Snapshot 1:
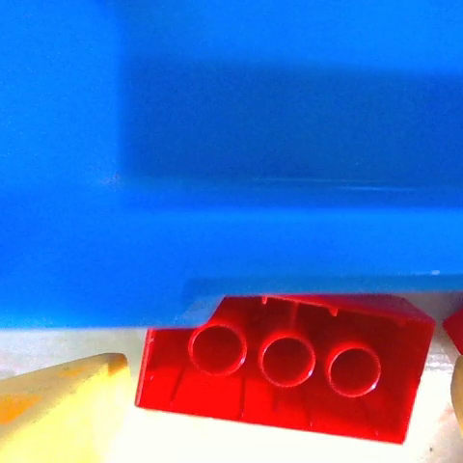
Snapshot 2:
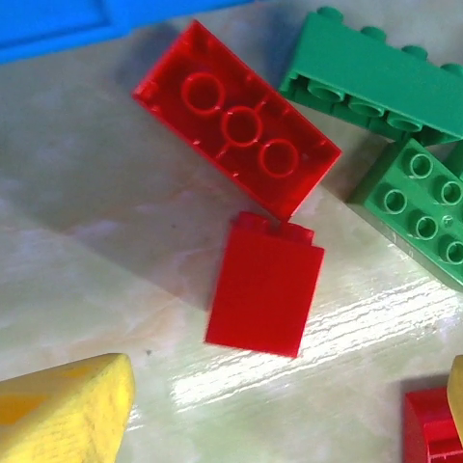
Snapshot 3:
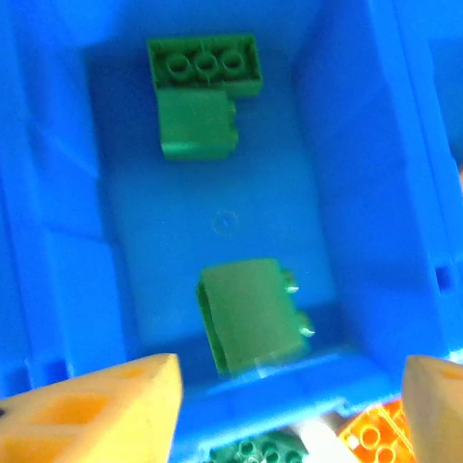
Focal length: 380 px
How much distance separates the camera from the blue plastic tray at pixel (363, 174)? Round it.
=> 19 cm.
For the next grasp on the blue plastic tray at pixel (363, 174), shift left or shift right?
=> Right.
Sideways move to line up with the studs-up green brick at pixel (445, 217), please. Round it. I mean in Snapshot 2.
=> 6 cm right.
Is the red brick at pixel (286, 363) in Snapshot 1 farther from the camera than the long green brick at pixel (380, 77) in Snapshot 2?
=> No.
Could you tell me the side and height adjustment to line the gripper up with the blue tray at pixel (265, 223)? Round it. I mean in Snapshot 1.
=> 0 cm left; 5 cm up.
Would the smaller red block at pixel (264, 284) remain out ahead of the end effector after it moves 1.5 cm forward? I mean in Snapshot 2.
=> Yes.
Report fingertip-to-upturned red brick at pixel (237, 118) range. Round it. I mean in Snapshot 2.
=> 8 cm.
